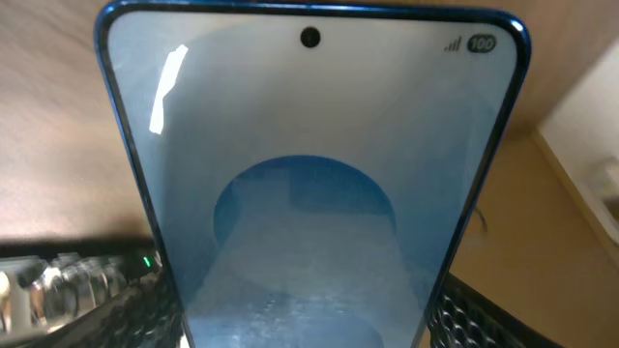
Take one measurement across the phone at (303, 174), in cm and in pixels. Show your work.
Actual size ≈ 7.6 cm
Opposite edges: (135, 173), (484, 177)
Apparent size = √((484 − 135)² + (177 − 173)²) = 349 px
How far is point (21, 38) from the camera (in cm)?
14.9
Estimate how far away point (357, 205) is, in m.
0.07
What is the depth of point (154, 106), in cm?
6.1
